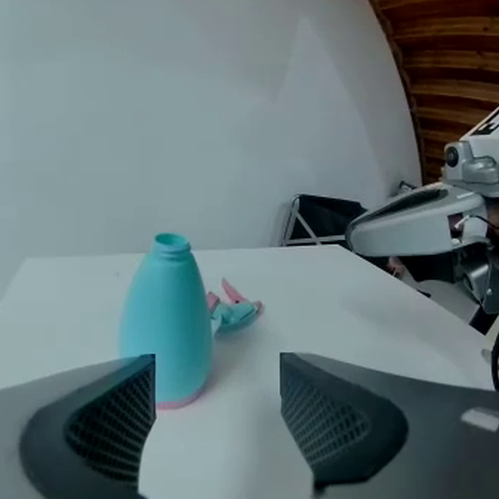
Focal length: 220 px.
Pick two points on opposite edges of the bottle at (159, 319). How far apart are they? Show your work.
Real size ≈ 6.1 cm
Edges: (122, 319), (209, 319)
Size in pixels = 209 - 122 = 87 px
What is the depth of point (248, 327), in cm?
27.9
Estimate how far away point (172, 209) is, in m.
1.10
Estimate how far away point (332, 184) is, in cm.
149.0
